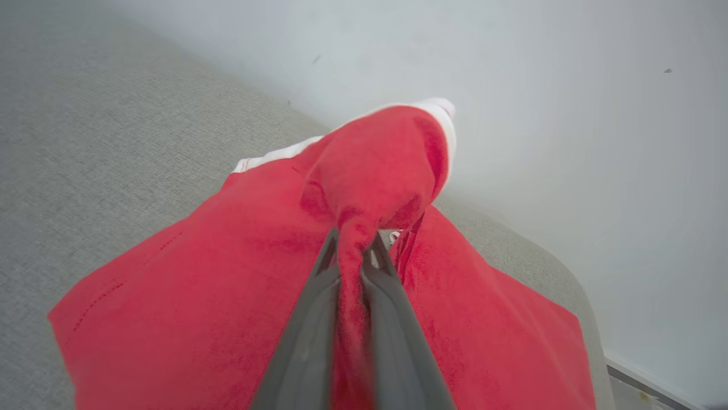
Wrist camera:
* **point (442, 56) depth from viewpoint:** 0.354 meters
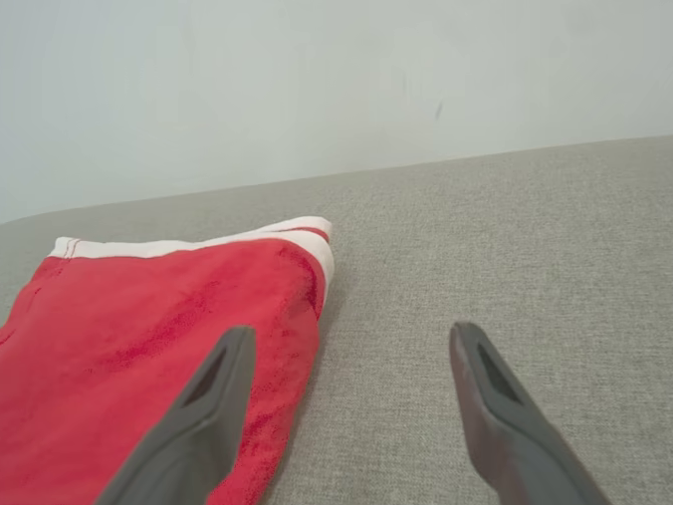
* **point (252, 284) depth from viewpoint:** 0.217 meters
